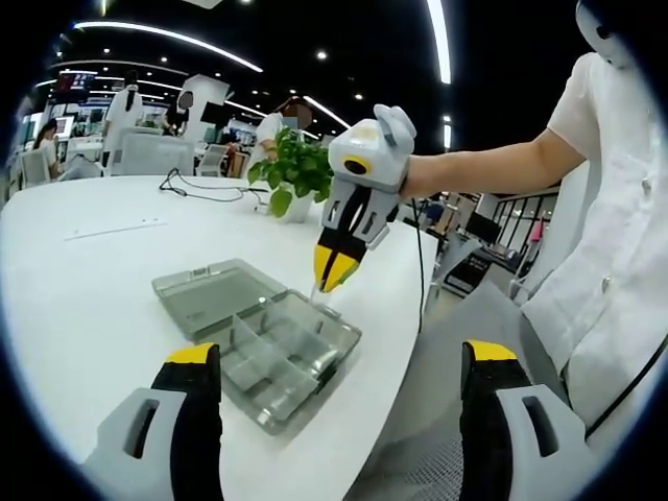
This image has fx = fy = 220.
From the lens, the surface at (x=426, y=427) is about 0.17 meters away.
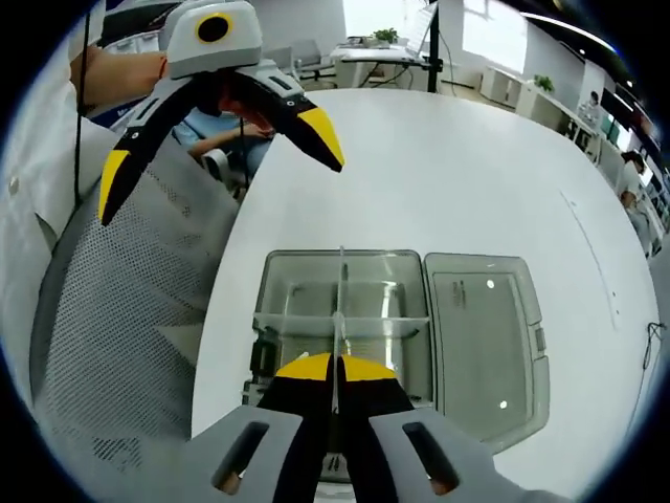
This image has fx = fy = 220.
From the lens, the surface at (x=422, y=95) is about 0.49 meters away.
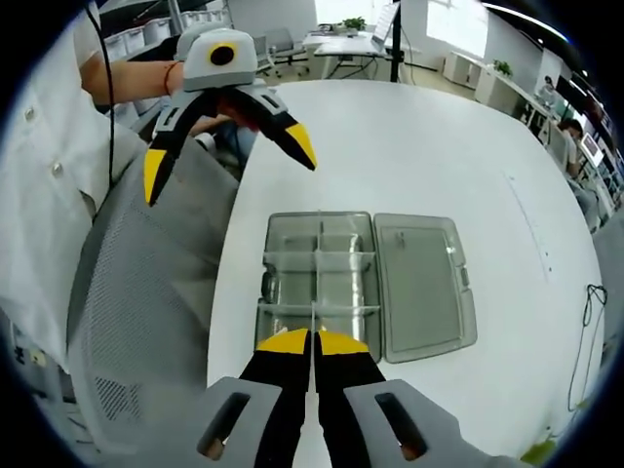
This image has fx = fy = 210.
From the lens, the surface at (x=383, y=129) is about 0.38 meters away.
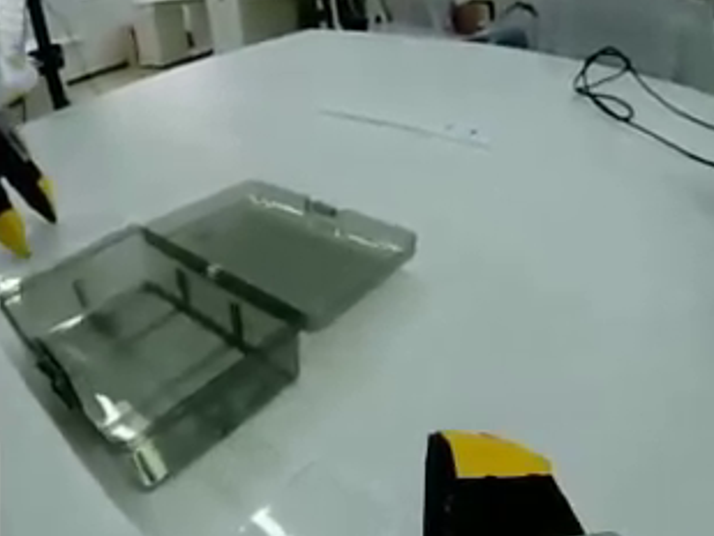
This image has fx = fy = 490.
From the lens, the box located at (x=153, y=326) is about 0.30 meters away.
